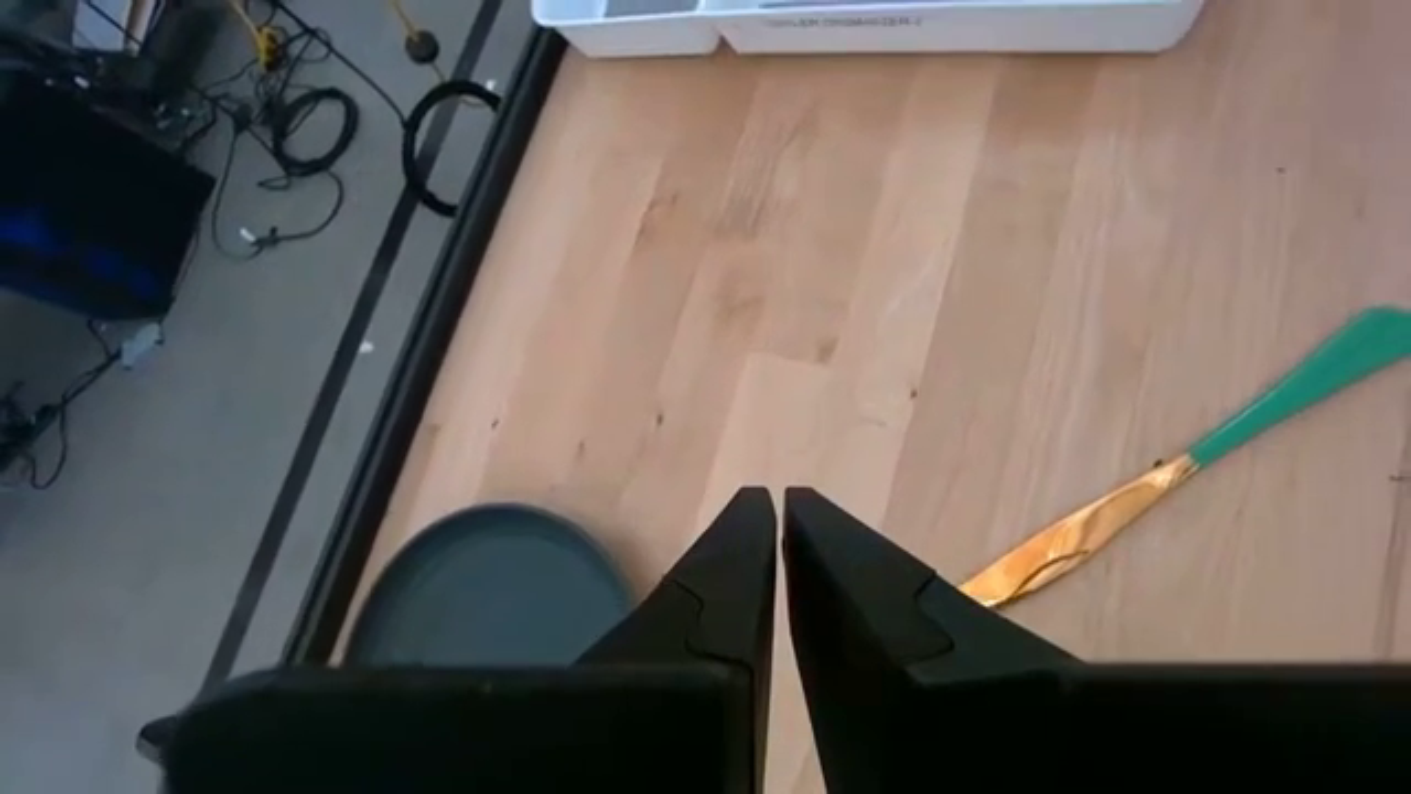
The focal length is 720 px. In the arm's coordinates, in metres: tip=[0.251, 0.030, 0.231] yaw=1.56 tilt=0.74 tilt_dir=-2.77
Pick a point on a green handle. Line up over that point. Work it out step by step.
Green handle: pixel (1370, 342)
Where the gripper would land: (905, 607)
Gap right in the picture ~ 0.196 m
Gap up in the picture ~ 0.100 m
Picture right, in the arm's axes = (cos(yaw), sin(yaw)) = (cos(1.56), sin(1.56)) = (0.011, 1.000)
Picture up, in the arm's axes = (-sin(yaw), cos(yaw)) = (-1.000, 0.011)
Move = gap right * picture right + gap up * picture up = 0.196 * (0.011, 1.000) + 0.100 * (-1.000, 0.011) = (-0.098, 0.197) m
Target = tip + move = (0.251, 0.030) + (-0.098, 0.197) = (0.153, 0.227) m
Length of the move = sqrt((-0.098)**2 + 0.197**2) = 0.220 m
Lined up already (within 0.02 m)? 0.220 >= 0.02, so no
